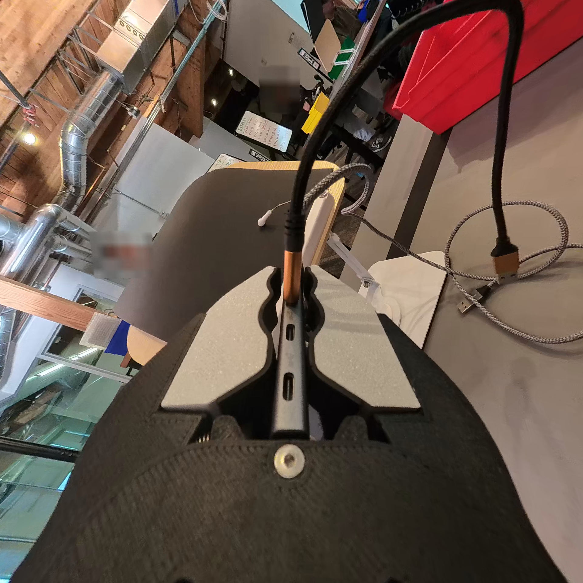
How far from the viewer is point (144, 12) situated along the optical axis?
8.589 ft

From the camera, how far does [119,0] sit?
3092 mm

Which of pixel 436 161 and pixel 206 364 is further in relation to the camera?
pixel 436 161

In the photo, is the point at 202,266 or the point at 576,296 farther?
the point at 202,266

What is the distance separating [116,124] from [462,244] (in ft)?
15.527

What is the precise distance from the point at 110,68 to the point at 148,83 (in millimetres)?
1273

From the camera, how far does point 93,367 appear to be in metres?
3.240

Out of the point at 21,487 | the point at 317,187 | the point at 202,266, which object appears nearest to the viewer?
the point at 317,187

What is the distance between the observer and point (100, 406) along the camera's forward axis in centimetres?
451.8

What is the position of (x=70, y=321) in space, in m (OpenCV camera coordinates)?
(-1.906, 0.255, 2.110)

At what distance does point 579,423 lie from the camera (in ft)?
0.538

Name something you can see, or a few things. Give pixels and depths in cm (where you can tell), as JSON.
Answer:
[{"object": "grey braided cable", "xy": [534, 338]}, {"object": "hub", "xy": [291, 372], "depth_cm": 7.2}, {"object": "copper-coloured plug", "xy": [291, 277], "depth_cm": 9.9}, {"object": "grey table", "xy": [504, 410], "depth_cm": 20.1}]

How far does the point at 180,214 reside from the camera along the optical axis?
1.457ft

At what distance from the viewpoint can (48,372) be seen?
368.6cm

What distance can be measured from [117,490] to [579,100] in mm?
459

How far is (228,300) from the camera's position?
0.100 m

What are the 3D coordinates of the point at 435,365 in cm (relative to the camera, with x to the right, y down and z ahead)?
(4.3, 2.2, 7.3)

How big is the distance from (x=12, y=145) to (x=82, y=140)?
0.571 meters
